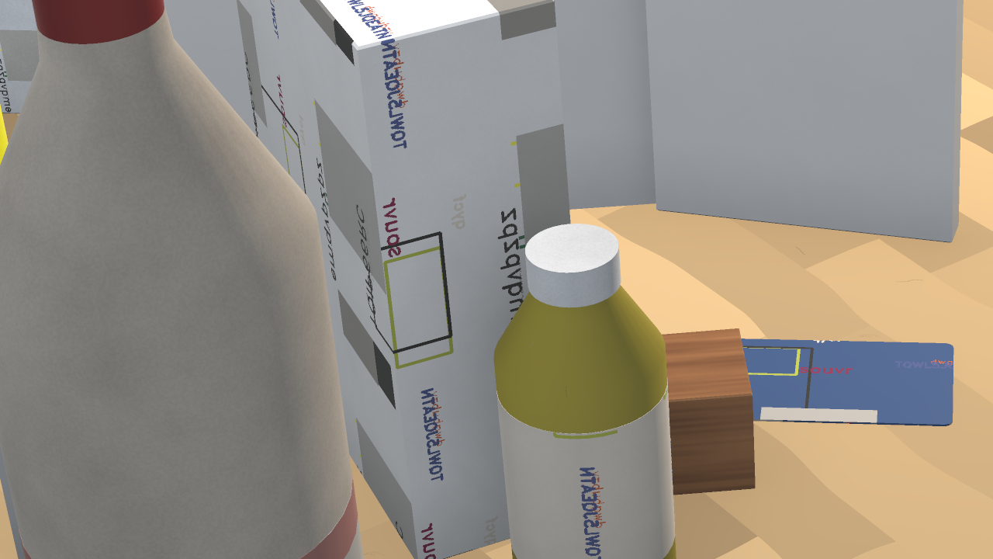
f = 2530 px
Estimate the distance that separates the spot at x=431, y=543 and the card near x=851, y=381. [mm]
183 mm

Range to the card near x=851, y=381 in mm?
955 mm

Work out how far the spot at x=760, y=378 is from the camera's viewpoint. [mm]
962 mm

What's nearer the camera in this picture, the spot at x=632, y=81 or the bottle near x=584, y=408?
The bottle near x=584, y=408

